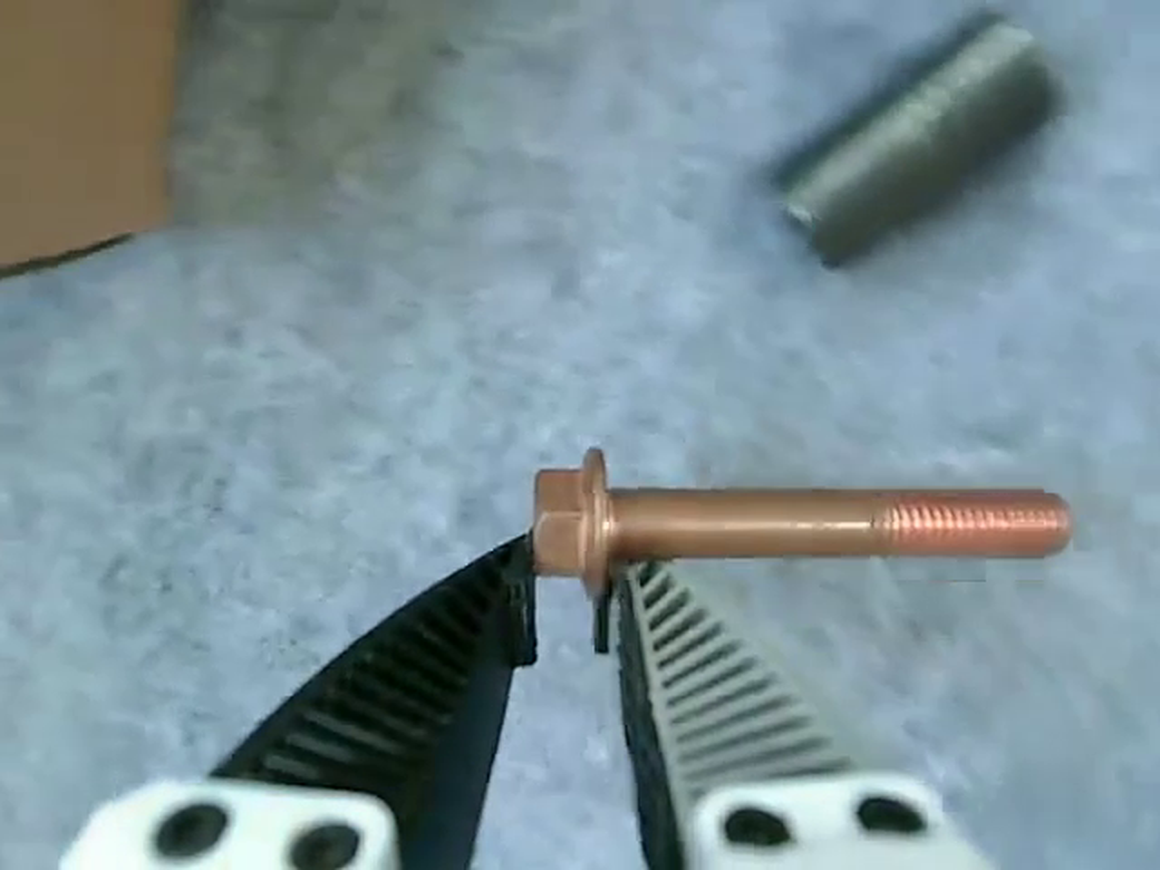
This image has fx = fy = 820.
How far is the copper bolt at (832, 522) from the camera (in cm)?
11.0
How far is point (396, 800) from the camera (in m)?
0.078
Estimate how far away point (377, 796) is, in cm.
7.8
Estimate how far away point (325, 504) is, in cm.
14.4
